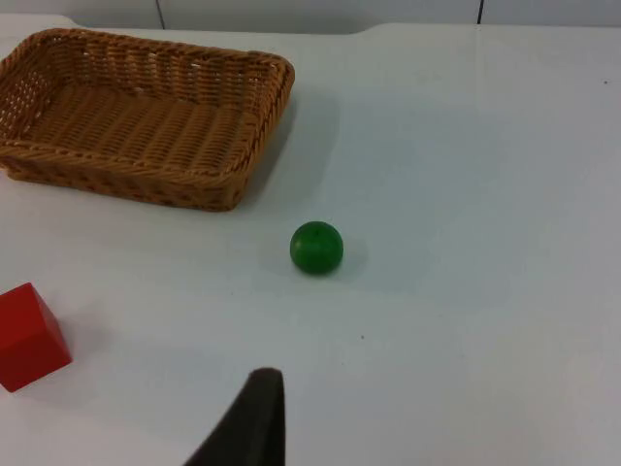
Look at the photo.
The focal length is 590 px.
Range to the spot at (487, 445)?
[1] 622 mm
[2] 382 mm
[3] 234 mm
[2] 382 mm
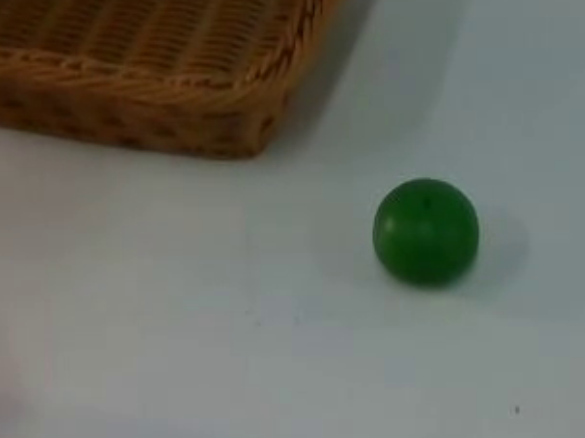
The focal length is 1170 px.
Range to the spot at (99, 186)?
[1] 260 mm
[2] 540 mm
[2] 540 mm
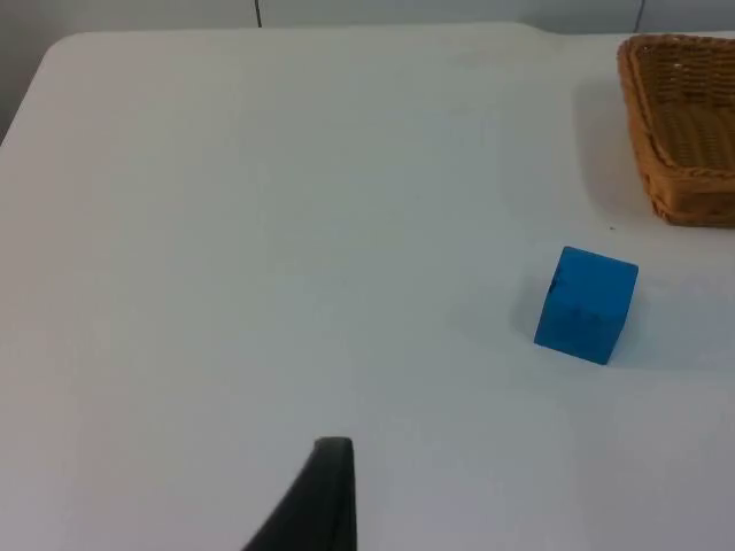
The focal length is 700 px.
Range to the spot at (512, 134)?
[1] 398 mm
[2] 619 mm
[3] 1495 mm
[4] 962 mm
[2] 619 mm
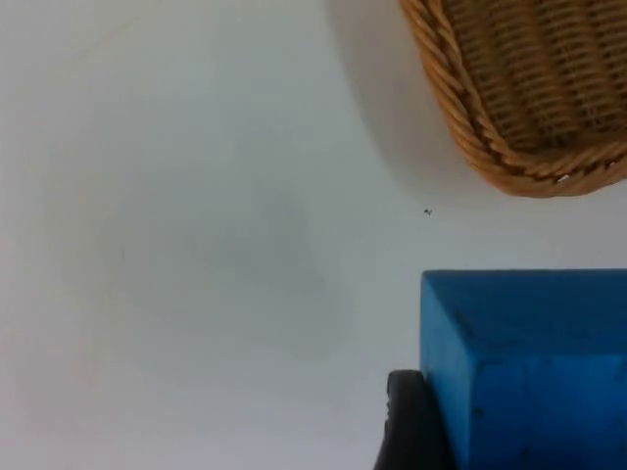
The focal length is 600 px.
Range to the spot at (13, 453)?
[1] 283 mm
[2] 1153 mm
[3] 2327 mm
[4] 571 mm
[1] 283 mm
